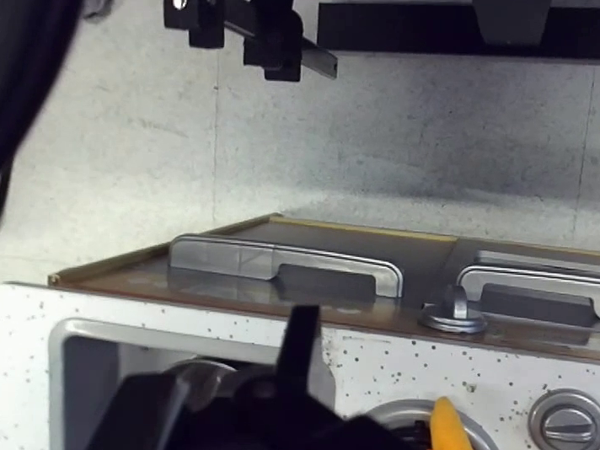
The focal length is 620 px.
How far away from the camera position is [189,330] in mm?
505

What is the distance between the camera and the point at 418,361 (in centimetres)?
44.7

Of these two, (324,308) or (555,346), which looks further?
(324,308)

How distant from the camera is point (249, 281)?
1.994 ft

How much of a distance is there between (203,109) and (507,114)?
19.28 inches

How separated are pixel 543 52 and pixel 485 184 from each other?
20.7 centimetres

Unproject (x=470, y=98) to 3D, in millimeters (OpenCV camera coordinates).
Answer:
(256, -191, 913)

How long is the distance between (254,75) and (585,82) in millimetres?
509

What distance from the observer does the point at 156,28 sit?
106.8cm

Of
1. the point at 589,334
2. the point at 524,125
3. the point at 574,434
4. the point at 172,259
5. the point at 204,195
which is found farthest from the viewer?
the point at 204,195

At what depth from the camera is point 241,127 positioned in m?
1.04

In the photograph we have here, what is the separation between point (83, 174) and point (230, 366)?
2.415 ft

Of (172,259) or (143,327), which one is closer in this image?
(143,327)

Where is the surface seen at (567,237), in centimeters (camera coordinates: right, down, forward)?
(40.1, 1.8, 88.5)

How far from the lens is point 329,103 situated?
985 millimetres

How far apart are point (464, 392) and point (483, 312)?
9.6 centimetres

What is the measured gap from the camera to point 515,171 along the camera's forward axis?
90.2 centimetres

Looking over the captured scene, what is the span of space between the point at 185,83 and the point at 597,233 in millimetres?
695

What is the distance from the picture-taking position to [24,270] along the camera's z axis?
1.21m

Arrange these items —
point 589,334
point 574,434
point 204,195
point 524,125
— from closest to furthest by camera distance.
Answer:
point 574,434 < point 589,334 < point 524,125 < point 204,195

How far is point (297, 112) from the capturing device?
1004 millimetres

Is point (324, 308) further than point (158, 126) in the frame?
No

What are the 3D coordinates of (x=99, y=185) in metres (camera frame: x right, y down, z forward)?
(-0.341, -0.066, 1.137)
